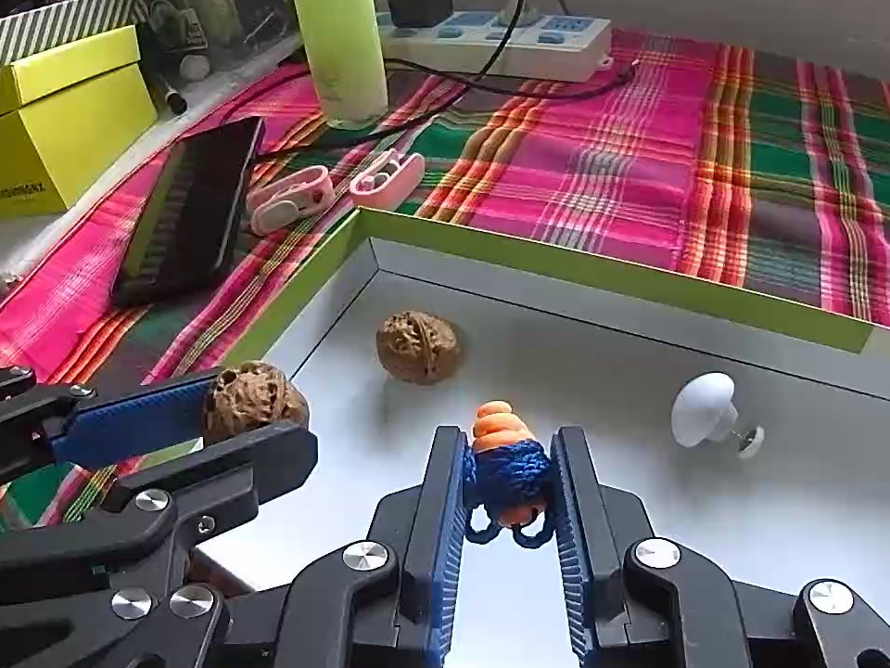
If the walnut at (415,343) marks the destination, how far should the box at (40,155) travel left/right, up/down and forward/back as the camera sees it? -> Right by 31.8cm / down by 12.5cm / back by 12.2cm.
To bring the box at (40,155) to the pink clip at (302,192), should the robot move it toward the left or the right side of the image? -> Right.
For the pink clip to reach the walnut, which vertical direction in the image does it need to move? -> Down.
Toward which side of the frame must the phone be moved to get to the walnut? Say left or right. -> Right.
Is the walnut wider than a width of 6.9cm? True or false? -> False.
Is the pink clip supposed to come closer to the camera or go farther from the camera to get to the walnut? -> Closer.
